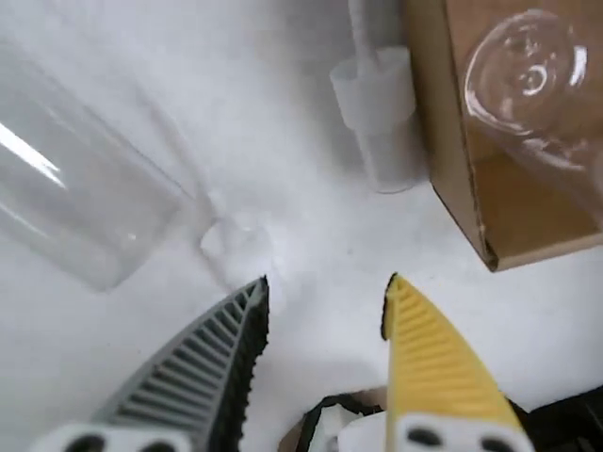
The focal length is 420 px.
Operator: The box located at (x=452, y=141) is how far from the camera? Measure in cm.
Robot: The box located at (x=452, y=141) sits about 10.9 centimetres away.
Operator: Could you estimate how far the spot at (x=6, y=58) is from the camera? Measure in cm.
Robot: Close to 13.1 centimetres.
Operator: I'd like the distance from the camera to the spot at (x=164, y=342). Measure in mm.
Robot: Approximately 187 millimetres.
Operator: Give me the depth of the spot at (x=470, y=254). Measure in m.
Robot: The spot at (x=470, y=254) sits about 0.173 metres away.
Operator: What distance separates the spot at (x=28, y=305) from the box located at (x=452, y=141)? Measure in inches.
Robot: I get 6.8 inches.
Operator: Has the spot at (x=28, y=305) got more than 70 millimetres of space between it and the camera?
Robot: Yes
